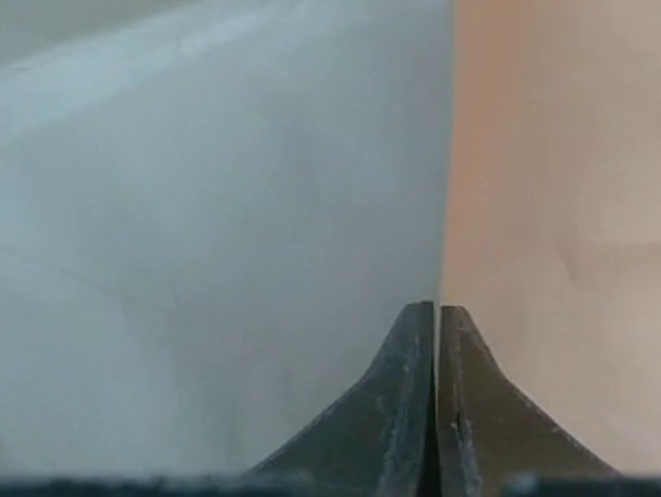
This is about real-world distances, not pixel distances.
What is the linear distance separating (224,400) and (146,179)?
0.221 ft

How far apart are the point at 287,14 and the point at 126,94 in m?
0.054

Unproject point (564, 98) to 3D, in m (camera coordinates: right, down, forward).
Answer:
(0.058, -0.037, 0.204)

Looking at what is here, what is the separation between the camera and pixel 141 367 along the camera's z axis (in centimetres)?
23.8

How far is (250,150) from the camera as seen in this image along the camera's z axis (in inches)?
9.91

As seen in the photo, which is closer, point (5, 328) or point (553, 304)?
point (553, 304)

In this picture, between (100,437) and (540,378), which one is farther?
(100,437)

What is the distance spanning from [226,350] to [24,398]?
0.175ft

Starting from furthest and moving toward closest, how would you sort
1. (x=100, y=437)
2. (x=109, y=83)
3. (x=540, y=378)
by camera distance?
(x=109, y=83) > (x=100, y=437) > (x=540, y=378)

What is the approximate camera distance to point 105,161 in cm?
25.4

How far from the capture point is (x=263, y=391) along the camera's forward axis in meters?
0.235

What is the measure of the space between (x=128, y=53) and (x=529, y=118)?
12.7 centimetres

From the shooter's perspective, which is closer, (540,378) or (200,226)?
(540,378)

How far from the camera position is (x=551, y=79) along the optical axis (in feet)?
0.669

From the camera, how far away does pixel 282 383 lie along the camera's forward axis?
0.235 metres

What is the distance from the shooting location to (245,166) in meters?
0.251

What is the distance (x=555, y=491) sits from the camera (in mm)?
34

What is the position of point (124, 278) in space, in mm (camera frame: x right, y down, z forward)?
(-56, 8, 244)

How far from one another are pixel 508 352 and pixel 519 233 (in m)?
0.029

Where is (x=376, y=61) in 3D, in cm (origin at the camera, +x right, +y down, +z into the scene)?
(1.4, -5.7, 25.6)

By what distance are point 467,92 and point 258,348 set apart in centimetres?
9.0

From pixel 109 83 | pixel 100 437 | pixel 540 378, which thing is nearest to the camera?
pixel 540 378

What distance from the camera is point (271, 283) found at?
0.242 m
